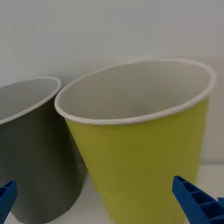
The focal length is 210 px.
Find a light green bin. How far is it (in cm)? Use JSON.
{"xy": [144, 165], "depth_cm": 23.8}
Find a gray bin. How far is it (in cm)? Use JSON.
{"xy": [26, 165], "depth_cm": 31.9}
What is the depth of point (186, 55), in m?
0.336
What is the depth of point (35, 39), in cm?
39.7
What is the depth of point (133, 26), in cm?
33.6
